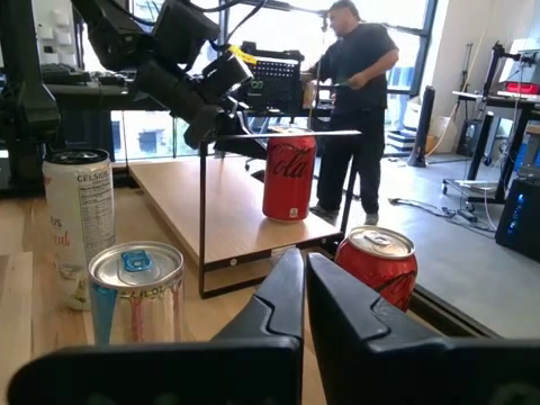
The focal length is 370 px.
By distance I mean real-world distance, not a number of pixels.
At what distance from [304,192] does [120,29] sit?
0.314 metres

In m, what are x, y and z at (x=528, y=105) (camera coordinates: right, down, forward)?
(2.031, -0.765, 2.807)

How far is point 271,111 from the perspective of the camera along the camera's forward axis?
2.481 m

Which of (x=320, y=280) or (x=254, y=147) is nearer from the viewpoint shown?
(x=320, y=280)

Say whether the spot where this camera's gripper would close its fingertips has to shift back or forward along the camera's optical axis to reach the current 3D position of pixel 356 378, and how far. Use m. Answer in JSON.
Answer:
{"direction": "back", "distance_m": 0.047}

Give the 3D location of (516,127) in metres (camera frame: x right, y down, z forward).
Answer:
(2.025, -0.613, 2.930)

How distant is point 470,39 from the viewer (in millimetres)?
4501

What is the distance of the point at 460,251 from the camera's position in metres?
2.483

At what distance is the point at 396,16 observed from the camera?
4239mm

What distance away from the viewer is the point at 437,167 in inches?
185.49

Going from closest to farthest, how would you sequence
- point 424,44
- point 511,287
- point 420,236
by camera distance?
point 511,287 → point 420,236 → point 424,44

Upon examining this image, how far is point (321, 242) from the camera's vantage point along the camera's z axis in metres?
0.472

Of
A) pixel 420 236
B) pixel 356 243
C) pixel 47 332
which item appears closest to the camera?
pixel 47 332

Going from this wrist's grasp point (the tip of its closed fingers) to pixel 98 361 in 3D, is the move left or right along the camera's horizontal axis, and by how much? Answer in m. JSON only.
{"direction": "left", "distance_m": 0.029}

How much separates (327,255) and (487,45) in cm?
528.4

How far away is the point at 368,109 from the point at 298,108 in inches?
20.15

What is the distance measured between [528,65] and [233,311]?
353.4 cm

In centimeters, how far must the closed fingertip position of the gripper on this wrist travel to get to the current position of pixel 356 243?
38.1

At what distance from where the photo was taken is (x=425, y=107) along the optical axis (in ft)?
14.548

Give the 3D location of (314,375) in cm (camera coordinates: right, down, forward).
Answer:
(3.9, 15.0, 31.5)

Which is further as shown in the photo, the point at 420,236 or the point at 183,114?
the point at 420,236

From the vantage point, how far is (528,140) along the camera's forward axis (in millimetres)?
2856

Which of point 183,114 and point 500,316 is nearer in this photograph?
point 183,114

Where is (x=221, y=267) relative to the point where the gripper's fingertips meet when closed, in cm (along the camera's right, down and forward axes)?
(-6.6, 5.2, 29.0)

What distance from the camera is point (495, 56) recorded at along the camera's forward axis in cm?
315.1

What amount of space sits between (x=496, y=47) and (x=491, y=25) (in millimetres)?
1733

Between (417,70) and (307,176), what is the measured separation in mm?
4945
